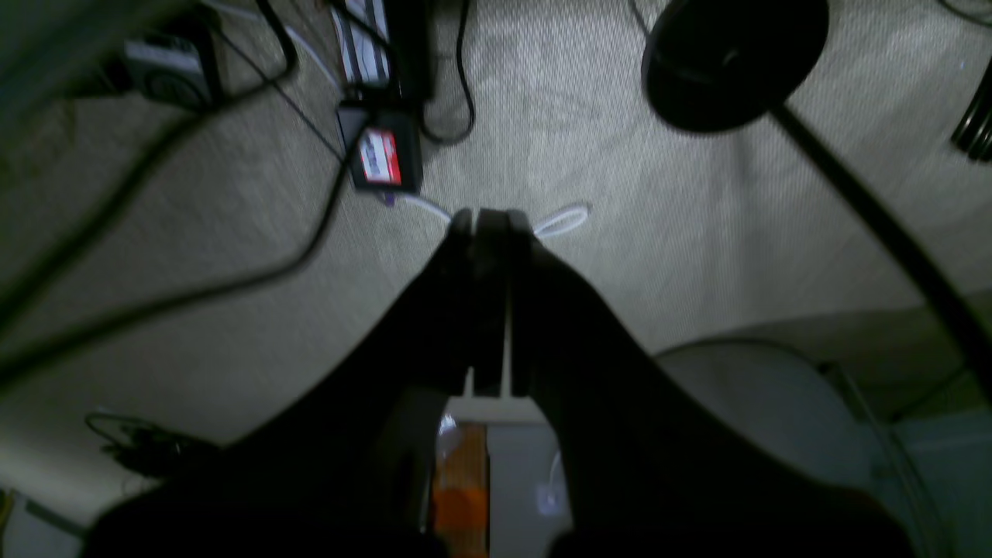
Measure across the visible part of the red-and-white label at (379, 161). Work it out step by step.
True span ≈ 7.4 cm
Endpoints: (375, 129), (383, 182)
Apparent span = √((383 − 375)² + (182 − 129)²) = 54 px
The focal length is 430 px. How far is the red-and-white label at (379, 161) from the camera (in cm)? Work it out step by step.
Distance from the camera = focal length × true span / apparent span = 430 × 7.4 / 54 = 58.9 cm
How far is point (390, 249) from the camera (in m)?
0.850
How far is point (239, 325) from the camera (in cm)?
104.9
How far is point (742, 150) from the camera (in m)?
0.678
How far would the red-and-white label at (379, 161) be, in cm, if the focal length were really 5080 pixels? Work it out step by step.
Distance from the camera = focal length × true span / apparent span = 5080 × 7.4 / 54 = 696.1 cm
